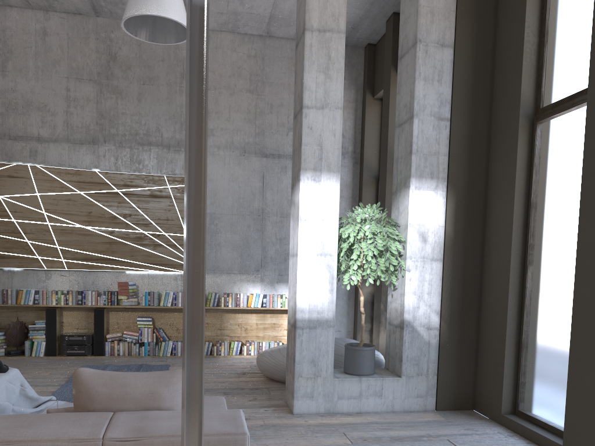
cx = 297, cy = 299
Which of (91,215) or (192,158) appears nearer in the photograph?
(192,158)

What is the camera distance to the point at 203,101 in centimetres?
154

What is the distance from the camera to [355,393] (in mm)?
5276

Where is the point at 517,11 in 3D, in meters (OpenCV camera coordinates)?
(2.11, -2.77, 4.89)

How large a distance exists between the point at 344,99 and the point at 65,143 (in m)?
4.44

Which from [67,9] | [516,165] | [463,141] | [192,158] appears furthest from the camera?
[67,9]

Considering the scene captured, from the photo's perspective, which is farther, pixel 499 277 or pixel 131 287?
pixel 131 287

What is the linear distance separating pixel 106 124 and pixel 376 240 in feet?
16.3

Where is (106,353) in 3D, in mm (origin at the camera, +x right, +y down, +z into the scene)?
(-2926, 829, 7786)

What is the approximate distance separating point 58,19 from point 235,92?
2.74m

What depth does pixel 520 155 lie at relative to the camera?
4.86m

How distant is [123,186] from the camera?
7.87 m

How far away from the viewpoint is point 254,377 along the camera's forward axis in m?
6.76

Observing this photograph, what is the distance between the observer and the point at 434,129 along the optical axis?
5.21 metres

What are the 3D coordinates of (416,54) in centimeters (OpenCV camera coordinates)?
(120, -247, 512)

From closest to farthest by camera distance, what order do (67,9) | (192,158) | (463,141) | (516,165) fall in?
(192,158), (516,165), (463,141), (67,9)

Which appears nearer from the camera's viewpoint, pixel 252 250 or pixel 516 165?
pixel 516 165

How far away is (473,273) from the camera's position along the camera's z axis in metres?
5.42

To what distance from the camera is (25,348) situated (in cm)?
756

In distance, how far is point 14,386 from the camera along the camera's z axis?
4.68m

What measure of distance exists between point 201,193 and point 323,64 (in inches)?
156

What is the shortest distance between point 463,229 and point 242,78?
15.5 feet

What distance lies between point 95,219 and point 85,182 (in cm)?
58
